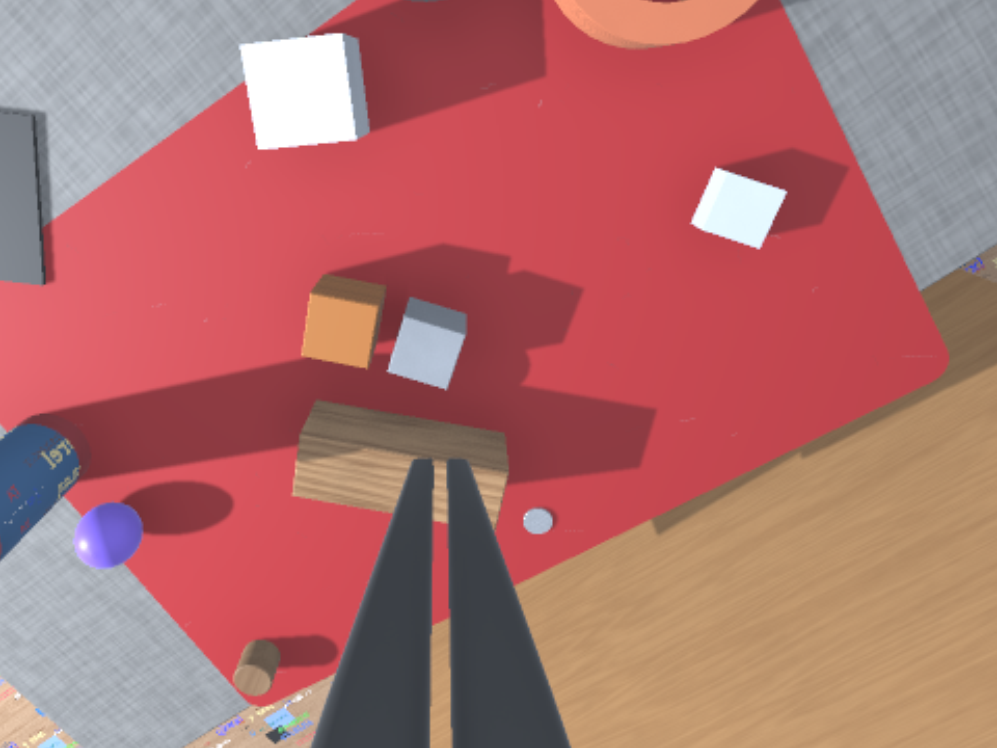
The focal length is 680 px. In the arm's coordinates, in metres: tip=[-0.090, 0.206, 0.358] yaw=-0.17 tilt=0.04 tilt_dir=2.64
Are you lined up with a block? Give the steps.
Block: at (428, 343)
Spot straight below the gripper: (456, 228)
Error right in the picture ≈ -0.016 m
Error up in the picture ≈ -0.062 m
Picture right, in the arm's axes = (cos(yaw), sin(yaw)) = (cos(-0.17), sin(-0.17)) = (0.986, -0.169)
Picture up, in the arm's axes = (-sin(yaw), cos(yaw)) = (0.169, 0.986)
Move = error right × picture right + error up × picture up = -0.016 × (0.986, -0.169) + (-0.062) × (0.169, 0.986) = (-0.026, -0.058) m
Target = tip + move = (-0.090, 0.206) + (-0.026, -0.058) = (-0.116, 0.148) m
Distance to move = √((-0.026)² + (-0.058)²) = 0.064 m
Lined up (within 0.02 m)? 0.064 ≥ 0.02, so no
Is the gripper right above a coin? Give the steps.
Coin: at (536, 520)
Spot straight below the gripper: (456, 228)
Error right in the picture ≈ 0.057 m
Error up in the picture ≈ -0.205 m
Picture right, in the arm's axes = (cos(yaw), sin(yaw)) = (cos(-0.17), sin(-0.17)) = (0.986, -0.169)
Picture up, in the arm's axes = (-sin(yaw), cos(yaw)) = (0.169, 0.986)
Move = error right × picture right + error up × picture up = 0.057 × (0.986, -0.169) + (-0.205) × (0.169, 0.986) = (0.022, -0.212) m
Target = tip + move = (-0.090, 0.206) + (0.022, -0.212) = (-0.068, -0.006) m
Distance to move = √(0.022² + (-0.212)²) = 0.213 m
Lined up (within 0.02 m)? 0.213 ≥ 0.02, so no
